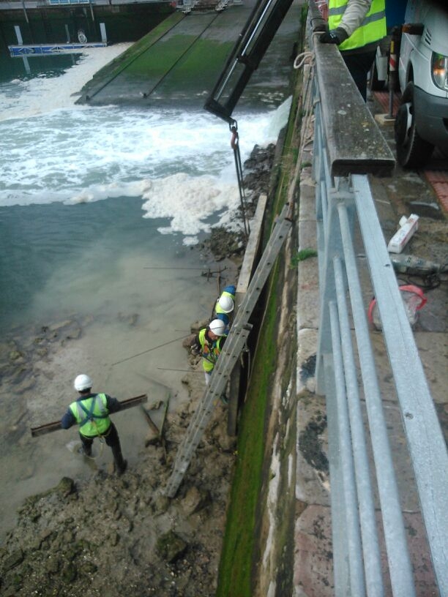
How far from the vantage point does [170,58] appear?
21.2 m

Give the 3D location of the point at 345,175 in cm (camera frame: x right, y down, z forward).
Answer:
(44, -45, 162)

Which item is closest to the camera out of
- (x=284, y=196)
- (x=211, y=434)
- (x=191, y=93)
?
(x=211, y=434)

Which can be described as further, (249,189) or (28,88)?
(28,88)

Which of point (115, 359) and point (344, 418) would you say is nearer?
point (344, 418)

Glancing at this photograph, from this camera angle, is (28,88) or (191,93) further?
(28,88)

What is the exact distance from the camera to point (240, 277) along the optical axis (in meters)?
6.43

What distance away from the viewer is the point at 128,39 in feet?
106

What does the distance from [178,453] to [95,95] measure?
17810 millimetres

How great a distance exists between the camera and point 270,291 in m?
5.47

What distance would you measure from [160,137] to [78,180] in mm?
3466

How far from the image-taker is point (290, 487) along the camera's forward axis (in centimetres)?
240

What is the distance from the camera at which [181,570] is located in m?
4.33

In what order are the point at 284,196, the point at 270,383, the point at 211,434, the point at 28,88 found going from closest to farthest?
the point at 270,383 < the point at 211,434 < the point at 284,196 < the point at 28,88

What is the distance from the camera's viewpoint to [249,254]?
680 centimetres

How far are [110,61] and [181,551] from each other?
26761 mm

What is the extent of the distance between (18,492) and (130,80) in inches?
740

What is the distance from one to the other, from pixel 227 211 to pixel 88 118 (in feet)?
31.0

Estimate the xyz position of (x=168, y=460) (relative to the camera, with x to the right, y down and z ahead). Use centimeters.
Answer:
(-68, 199, 544)

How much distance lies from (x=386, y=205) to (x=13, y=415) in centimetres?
564

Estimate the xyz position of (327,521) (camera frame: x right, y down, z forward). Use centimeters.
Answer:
(50, 108, 214)

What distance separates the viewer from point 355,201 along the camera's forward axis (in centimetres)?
155

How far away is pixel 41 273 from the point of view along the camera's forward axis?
30.3ft
